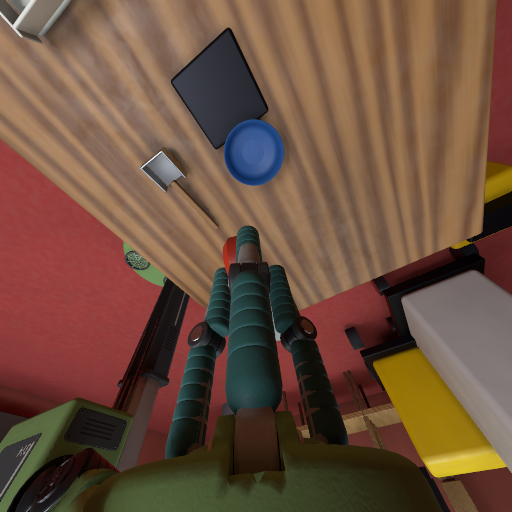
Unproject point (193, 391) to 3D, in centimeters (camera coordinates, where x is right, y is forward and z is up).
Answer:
(-2.6, 8.5, -5.6)

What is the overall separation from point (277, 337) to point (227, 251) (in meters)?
0.104

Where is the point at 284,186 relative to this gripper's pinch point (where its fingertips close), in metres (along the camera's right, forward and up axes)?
(0.066, 0.316, 0.162)

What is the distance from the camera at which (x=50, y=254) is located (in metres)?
1.407

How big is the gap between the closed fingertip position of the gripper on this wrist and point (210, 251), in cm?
41.9

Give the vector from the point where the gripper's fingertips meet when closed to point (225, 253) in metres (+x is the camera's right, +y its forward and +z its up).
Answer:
(-0.015, -0.004, 0.012)

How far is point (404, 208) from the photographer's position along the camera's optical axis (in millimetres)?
495

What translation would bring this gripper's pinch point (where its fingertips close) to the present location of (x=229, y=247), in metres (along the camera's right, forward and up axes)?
(-0.013, -0.004, 0.016)

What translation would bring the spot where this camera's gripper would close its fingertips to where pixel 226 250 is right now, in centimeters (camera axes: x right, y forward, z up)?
(-1.4, -0.5, 1.4)

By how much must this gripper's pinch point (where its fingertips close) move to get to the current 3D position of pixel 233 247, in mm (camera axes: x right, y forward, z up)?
(-10, -5, 16)

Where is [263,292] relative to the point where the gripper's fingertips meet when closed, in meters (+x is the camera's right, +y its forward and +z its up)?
(0.007, -0.063, -0.002)

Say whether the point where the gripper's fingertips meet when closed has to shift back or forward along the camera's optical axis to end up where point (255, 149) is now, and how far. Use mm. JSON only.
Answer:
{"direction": "forward", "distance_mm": 264}

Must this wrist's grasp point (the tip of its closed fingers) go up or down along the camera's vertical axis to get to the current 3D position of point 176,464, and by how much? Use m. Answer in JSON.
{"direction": "down", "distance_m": 0.024}

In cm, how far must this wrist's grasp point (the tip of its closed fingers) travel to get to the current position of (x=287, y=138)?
35.9

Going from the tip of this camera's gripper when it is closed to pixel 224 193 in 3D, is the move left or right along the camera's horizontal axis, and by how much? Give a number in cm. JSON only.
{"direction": "left", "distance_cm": 6.5}

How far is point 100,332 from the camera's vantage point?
6.306ft

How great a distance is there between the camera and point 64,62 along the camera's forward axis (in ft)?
1.042

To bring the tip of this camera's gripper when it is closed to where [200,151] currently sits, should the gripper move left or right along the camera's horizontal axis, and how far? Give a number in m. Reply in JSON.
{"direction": "left", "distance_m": 0.104}
